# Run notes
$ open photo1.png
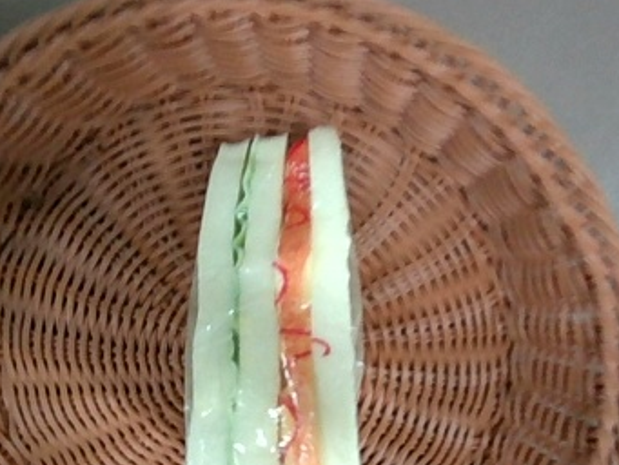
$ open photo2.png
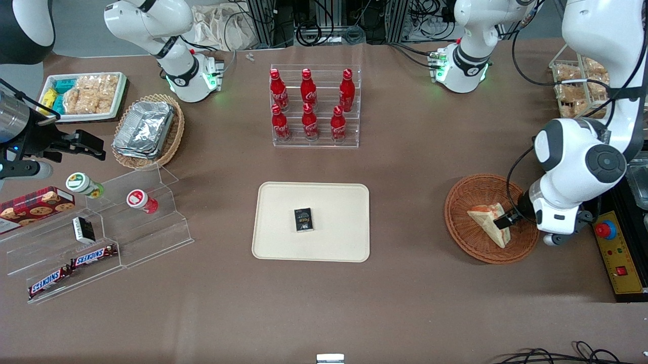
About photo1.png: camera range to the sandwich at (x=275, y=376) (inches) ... 8
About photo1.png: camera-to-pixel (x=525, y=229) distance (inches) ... 10
